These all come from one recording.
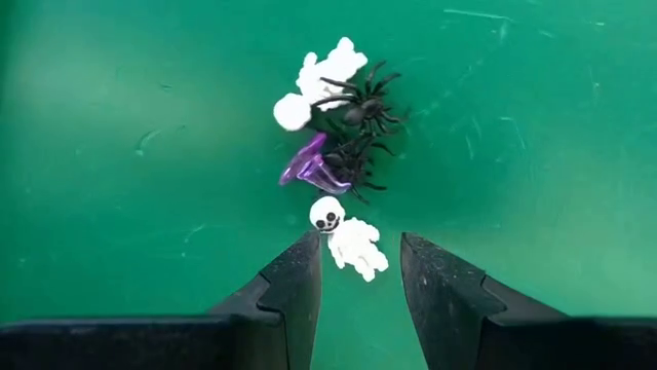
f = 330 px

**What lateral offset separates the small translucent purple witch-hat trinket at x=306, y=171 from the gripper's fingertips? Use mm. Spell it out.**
Left by nineteen millimetres

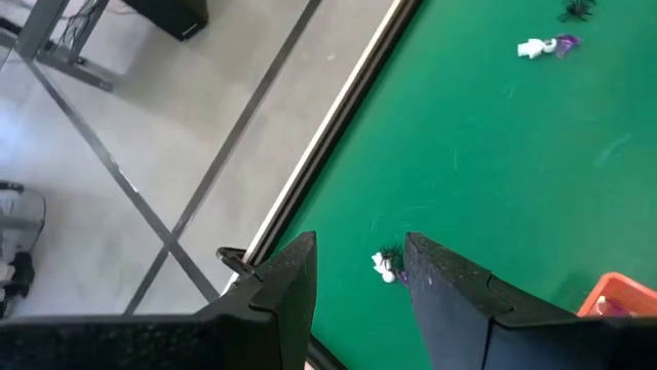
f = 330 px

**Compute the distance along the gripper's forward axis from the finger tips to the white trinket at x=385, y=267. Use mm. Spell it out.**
Two hundred thirty-one millimetres

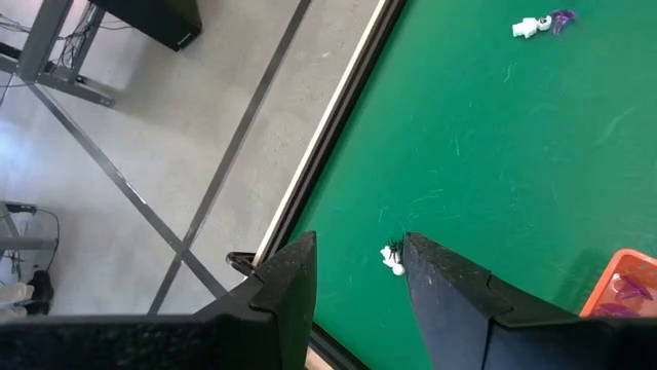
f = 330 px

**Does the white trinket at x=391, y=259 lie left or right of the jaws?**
Right

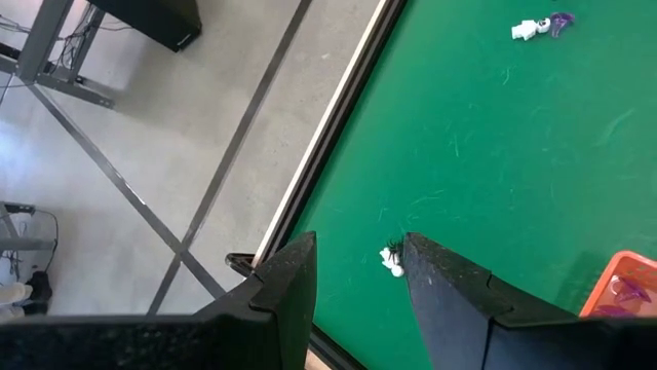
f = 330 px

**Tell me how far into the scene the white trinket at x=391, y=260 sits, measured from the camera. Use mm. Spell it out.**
Three hundred eighty millimetres

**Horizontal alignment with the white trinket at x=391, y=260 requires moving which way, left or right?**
Right

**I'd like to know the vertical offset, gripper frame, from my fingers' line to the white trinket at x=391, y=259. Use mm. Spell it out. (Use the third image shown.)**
Down by one hundred fifty-one millimetres

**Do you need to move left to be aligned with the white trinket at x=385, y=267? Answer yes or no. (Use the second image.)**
No

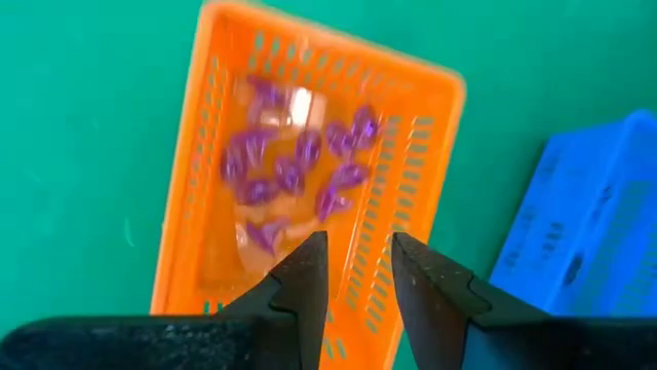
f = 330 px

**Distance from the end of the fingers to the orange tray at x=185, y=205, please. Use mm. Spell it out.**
Seventy-one millimetres

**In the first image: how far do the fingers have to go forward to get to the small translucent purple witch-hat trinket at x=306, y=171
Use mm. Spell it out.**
Eighteen millimetres

